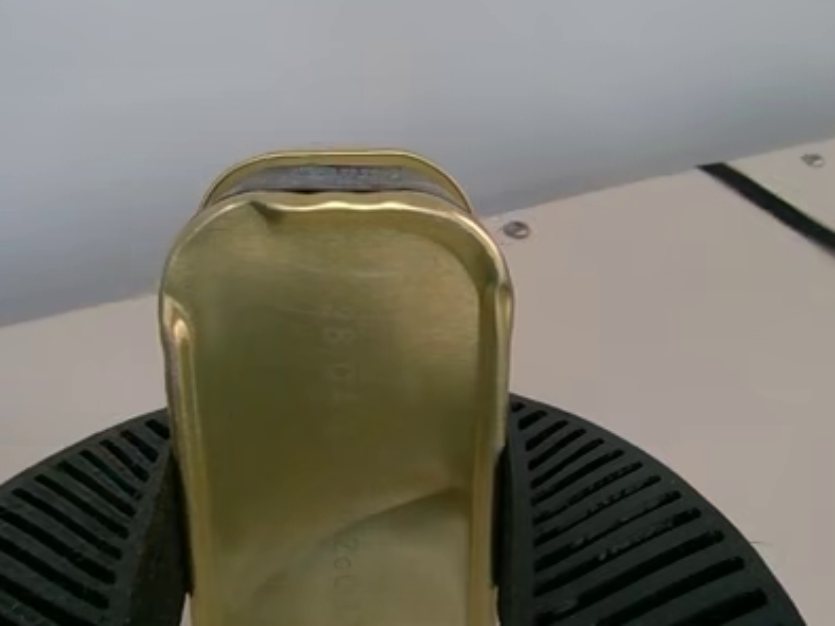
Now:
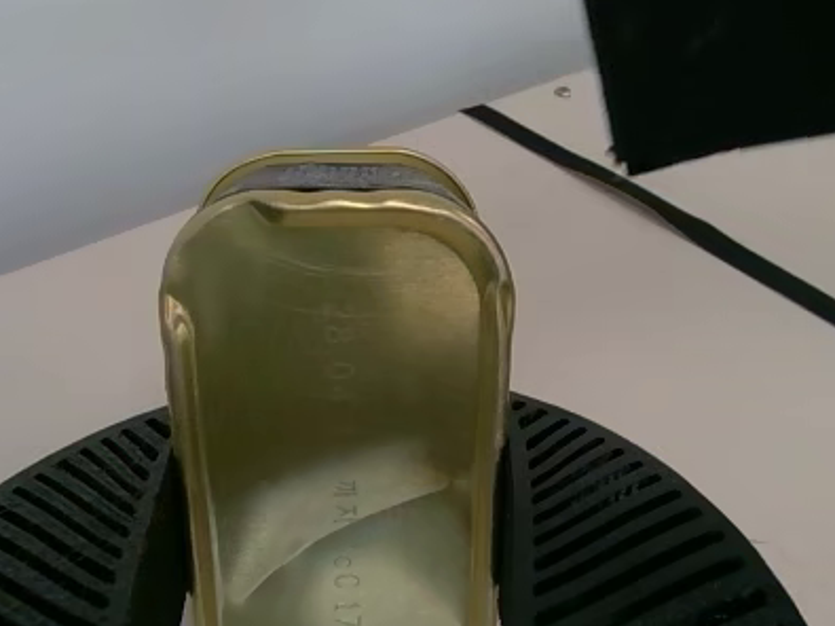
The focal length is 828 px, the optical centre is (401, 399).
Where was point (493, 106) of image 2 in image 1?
[734, 166]
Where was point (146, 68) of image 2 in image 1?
[372, 81]
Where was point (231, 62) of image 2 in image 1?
[460, 85]
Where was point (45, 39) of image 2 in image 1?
[274, 35]
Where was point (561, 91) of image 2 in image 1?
[811, 159]
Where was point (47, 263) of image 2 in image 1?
hidden
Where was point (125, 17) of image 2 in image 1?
[361, 22]
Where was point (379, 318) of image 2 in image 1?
moved
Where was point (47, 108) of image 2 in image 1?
[261, 113]
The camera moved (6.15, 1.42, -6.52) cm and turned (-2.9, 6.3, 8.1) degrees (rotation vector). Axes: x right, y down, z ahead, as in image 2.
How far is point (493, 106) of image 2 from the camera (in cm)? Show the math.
Same point in image 1: (734, 166)
Lens distortion: small
With the camera's turn undone = (734, 166) rotated by (2.9, -6.3, -8.1) degrees = (599, 91)
Parallax in x = 599 − 493 = 106 px
Pixels from centre = 599 − 401 = 198 px
Depth = (focal length × move right − pixels from centre × move ahead) / parallax = (828 × 6.15 − 198 × (-6.52)) / 106 = (5092.2 − (-1290.96)) / 106 = 6383.16 / 106 = 60.2 cm
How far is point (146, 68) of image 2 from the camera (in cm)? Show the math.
Same point in image 1: (372, 81)
Lens distortion: small
With the camera's turn undone = (372, 81) rotated by (2.9, -6.3, -8.1) degrees = (229, 42)
Parallax in x = 229 − 146 = 83 px
Pixels from centre = 229 − 401 = -172 px
Depth = (focal length × move right − pixels from centre × move ahead) / parallax = (828 × 6.15 − (-172) × (-6.52)) / 83 = (5092.2 − 1121.44) / 83 = 3970.76 / 83 = 47.8 cm
